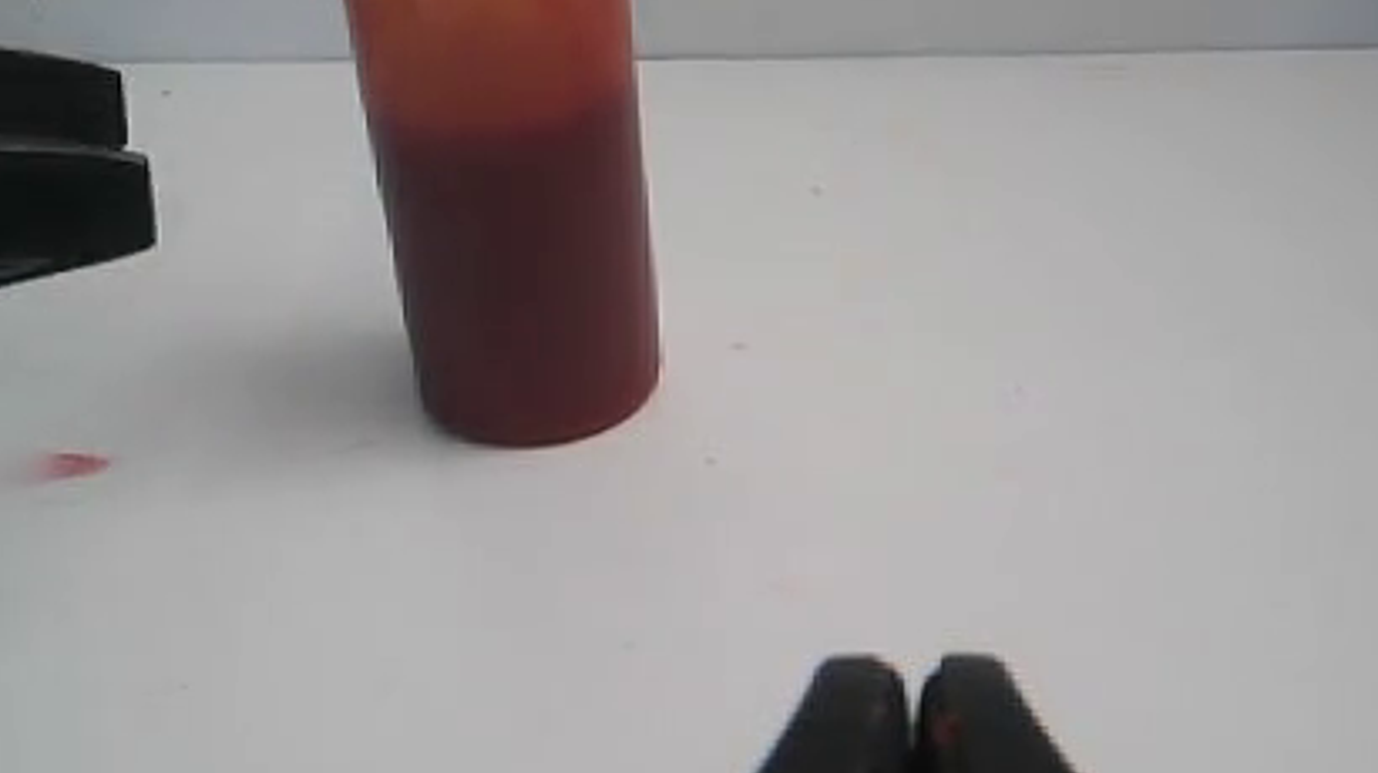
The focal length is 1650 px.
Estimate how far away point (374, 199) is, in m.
0.59
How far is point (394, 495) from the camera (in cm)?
44.7
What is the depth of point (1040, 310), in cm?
52.8
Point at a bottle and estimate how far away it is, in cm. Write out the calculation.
Position in the image: (502, 166)
Opposite edges: (356, 73), (632, 33)
Apparent size = √((632 − 356)² + (73 − 33)²) = 279 px
Actual size ≈ 7.3 cm
Distance = focal length × actual size ÷ apparent size = 1650 × 7.3 ÷ 279 = 43.2 cm
